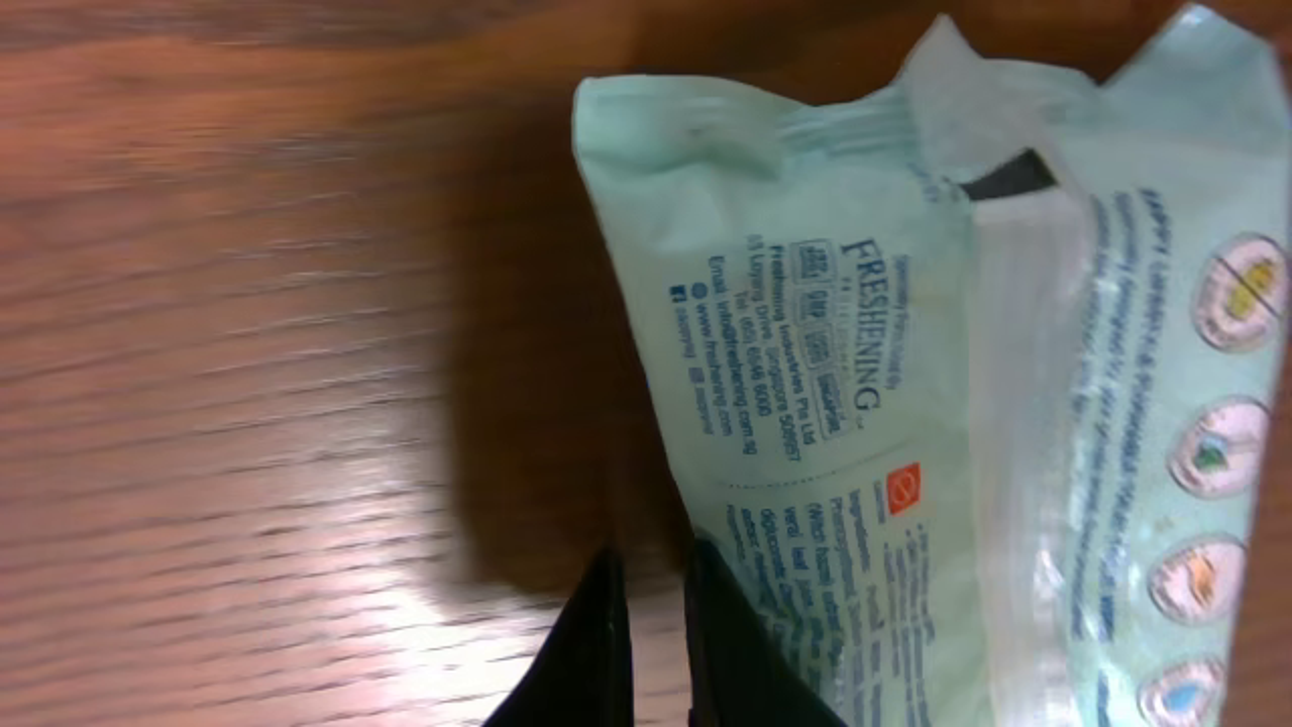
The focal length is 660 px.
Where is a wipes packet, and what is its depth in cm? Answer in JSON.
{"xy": [844, 239], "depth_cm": 8.7}
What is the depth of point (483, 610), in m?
0.100
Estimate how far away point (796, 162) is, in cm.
8.6
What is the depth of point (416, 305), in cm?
8.9
